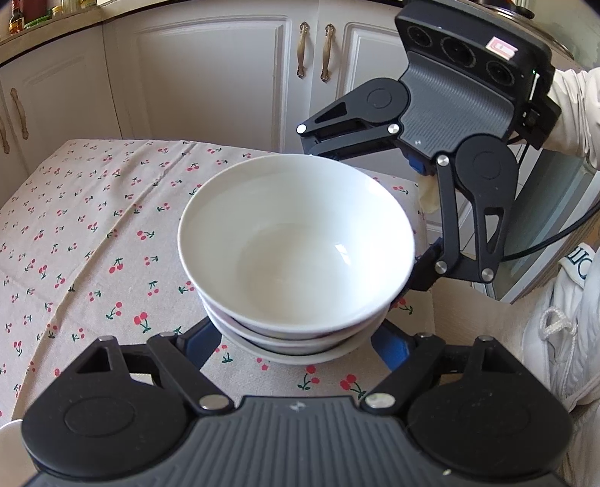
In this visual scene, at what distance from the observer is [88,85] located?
21.30 inches

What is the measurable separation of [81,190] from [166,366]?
1.103ft

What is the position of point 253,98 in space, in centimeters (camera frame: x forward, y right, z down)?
(64.8, -11.6, -37.0)

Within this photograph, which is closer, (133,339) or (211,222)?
(211,222)

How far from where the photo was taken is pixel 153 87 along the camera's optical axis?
644 millimetres

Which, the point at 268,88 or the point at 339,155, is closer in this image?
the point at 339,155

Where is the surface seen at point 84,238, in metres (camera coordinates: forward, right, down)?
(0.228, -0.221, -0.007)

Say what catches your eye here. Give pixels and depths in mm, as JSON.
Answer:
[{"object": "cherry-print tablecloth", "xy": [92, 225], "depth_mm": 240}]

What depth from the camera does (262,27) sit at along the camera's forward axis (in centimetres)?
50.2

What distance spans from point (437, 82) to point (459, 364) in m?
0.169

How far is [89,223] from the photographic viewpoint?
9.57 inches

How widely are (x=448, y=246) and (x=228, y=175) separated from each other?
12.8 centimetres

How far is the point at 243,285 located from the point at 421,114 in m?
0.153

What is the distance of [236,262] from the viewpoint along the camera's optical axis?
0.150 meters

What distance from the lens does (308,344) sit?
0.103 m

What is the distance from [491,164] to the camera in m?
0.134

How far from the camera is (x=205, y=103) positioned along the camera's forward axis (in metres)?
0.672
